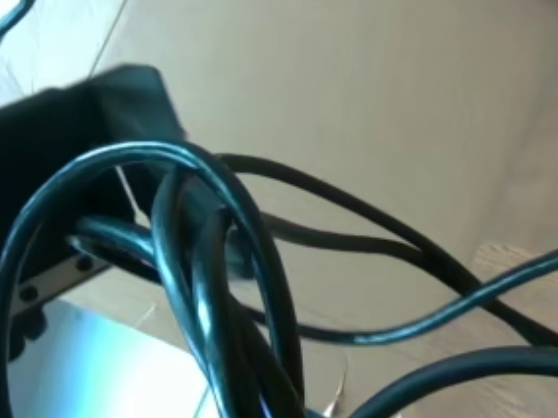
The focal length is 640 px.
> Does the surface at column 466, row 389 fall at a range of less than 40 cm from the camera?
Nope.
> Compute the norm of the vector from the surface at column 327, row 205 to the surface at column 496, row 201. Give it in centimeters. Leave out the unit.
28.0
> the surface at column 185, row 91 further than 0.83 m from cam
Yep.
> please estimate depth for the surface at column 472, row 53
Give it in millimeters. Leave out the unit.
1062
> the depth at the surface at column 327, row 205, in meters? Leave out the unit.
1.073
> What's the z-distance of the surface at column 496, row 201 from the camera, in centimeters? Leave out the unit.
103.9
